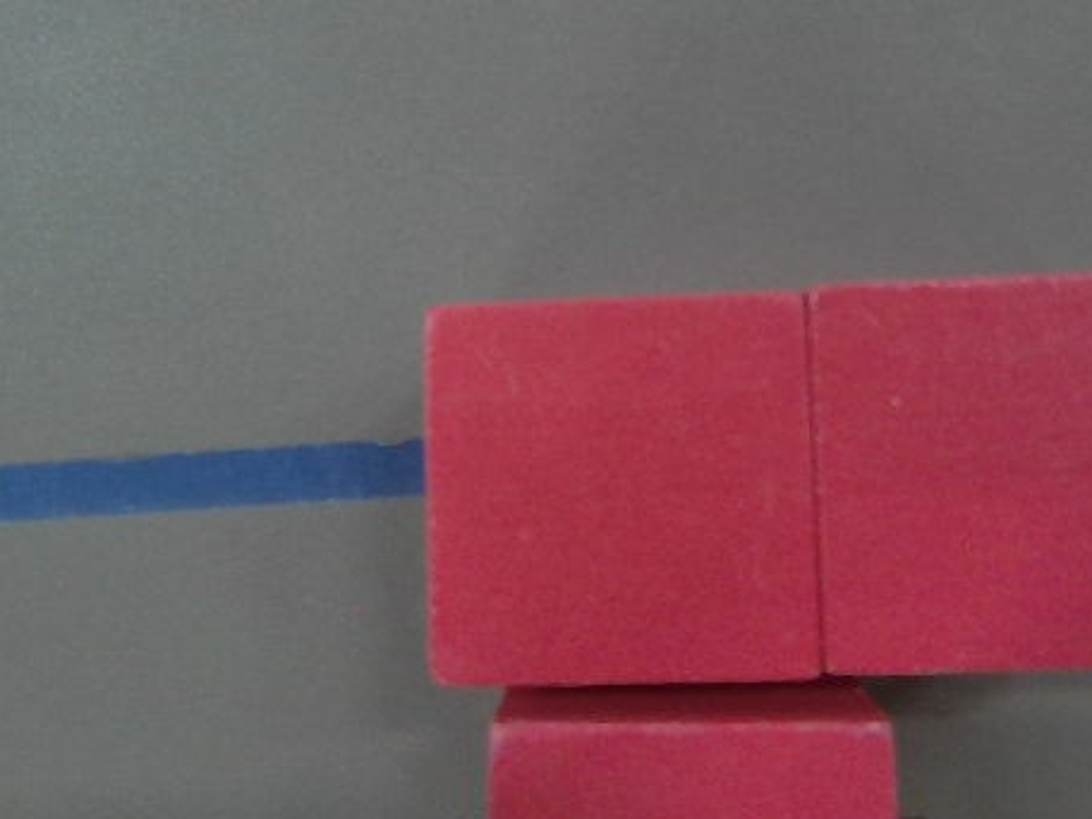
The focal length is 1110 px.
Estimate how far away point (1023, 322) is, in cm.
14.5
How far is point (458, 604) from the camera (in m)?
0.145
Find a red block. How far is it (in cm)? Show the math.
Pixel: (781, 760)
Edges: (492, 761), (892, 761)
Apparent size = 892 − 492 = 400 px
Physical size ≈ 5.0 cm
Depth = focal length × physical size ÷ apparent size = 1110 × 5.0 ÷ 400 = 13.9 cm
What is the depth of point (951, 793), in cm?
18.6
